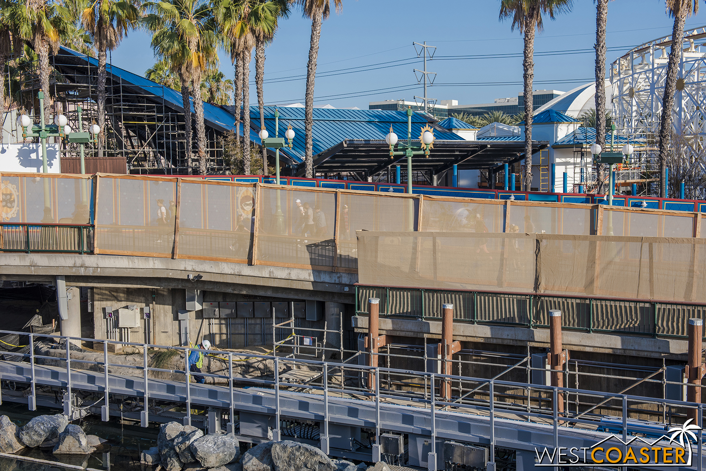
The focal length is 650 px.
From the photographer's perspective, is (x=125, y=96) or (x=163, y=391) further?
(x=125, y=96)

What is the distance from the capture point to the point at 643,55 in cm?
4841

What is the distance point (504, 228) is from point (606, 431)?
5.77 metres

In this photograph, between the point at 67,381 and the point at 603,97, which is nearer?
the point at 67,381

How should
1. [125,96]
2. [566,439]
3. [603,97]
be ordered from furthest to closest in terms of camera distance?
[125,96]
[603,97]
[566,439]

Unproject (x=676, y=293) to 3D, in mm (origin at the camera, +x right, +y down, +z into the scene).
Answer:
(6264, 1129, 12555)

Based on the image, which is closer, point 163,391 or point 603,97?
point 163,391

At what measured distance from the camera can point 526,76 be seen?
3003cm

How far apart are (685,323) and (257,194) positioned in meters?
10.3

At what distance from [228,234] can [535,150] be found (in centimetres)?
2556

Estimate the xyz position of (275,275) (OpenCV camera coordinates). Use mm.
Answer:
(-2023, 1043, 16938)

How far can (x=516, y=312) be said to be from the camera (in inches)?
535

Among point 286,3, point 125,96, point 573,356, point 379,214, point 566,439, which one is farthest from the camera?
point 125,96

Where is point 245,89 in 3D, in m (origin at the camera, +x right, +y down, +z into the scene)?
(-5.52, -7.52, 33.25)

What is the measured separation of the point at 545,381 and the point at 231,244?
8.67 metres

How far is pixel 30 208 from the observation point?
59.0 feet

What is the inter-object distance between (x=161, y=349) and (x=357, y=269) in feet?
21.3

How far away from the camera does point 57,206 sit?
17.9 meters

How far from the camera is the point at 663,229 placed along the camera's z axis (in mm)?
15570

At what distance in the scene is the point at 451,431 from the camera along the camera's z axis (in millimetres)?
11547

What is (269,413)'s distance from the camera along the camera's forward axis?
509 inches

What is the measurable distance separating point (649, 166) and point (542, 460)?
36.6m

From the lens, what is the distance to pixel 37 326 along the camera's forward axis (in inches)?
832
